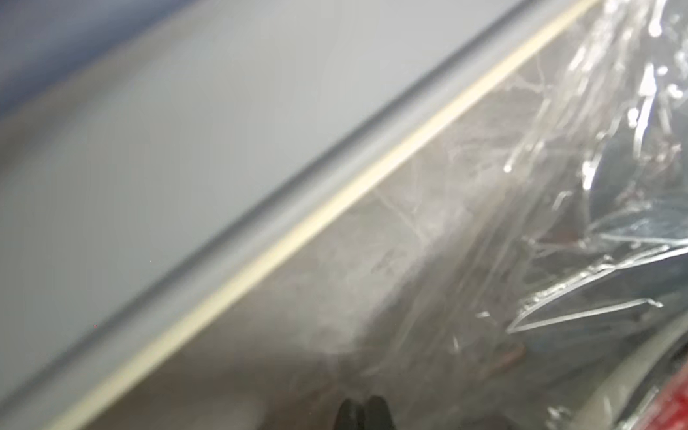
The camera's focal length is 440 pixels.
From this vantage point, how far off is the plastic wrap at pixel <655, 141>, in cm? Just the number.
12.4
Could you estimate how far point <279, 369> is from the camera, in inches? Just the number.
4.0
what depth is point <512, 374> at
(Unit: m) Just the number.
0.116
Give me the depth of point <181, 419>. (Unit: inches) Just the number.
3.9
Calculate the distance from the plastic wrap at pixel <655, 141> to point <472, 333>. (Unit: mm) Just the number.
77
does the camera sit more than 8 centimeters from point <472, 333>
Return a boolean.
true
